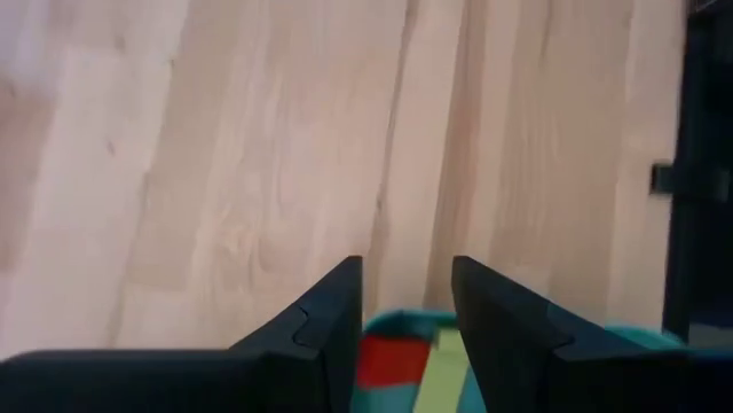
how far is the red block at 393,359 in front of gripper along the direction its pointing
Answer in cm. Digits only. 12.4
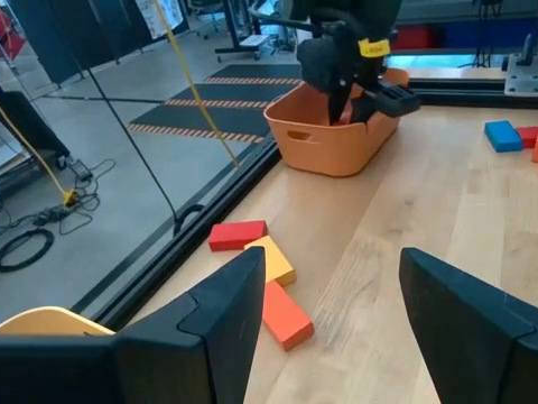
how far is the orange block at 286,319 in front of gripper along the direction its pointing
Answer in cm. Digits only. 14.9
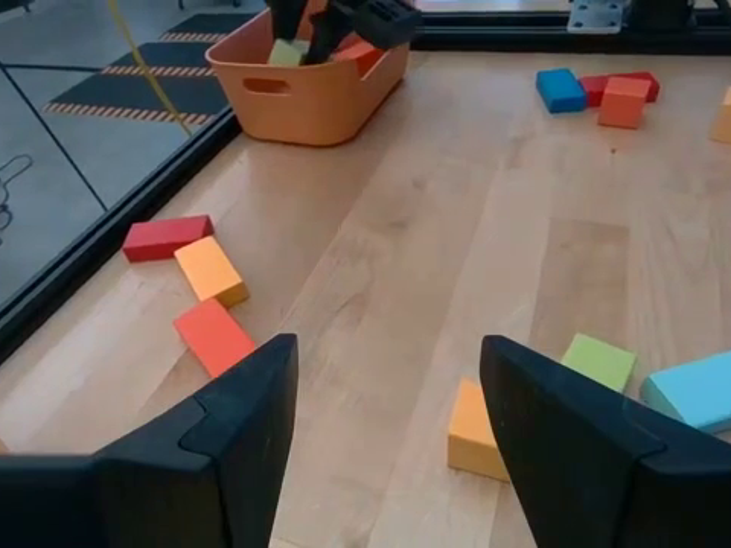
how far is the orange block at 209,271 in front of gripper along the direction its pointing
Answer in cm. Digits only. 20.6
